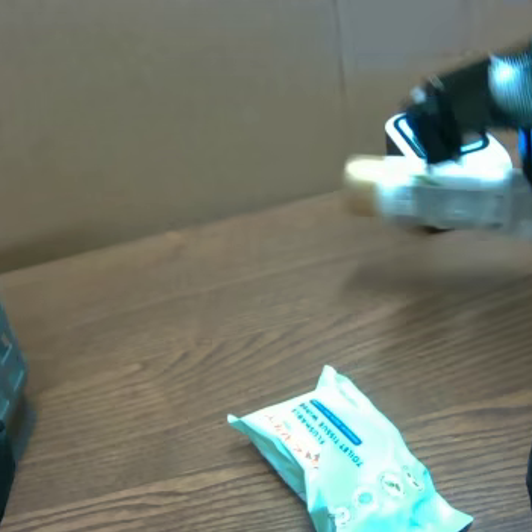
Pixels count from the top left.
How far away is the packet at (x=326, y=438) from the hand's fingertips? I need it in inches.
The packet at (x=326, y=438) is 7.0 in away.

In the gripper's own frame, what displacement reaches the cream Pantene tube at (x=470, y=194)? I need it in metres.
It's 0.143 m to the right, 0.028 m down and 0.257 m forward in the gripper's frame.

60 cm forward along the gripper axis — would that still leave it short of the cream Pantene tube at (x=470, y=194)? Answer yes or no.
no

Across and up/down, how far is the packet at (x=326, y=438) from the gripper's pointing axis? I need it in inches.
The alignment correction needed for the packet at (x=326, y=438) in gripper coordinates is 1.3 in to the right and 4.8 in down.

